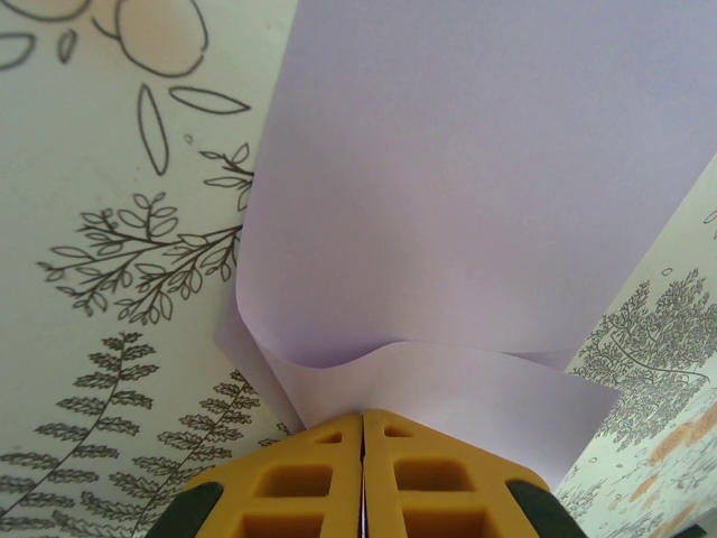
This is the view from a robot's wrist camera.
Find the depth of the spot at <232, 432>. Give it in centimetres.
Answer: 7.8 cm
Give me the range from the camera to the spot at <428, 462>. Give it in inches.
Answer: 2.8 in
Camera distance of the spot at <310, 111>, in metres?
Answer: 0.057 m
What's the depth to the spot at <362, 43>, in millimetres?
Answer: 56 mm
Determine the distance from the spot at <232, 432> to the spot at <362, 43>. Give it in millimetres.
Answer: 66 mm
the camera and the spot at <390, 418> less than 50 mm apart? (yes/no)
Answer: No
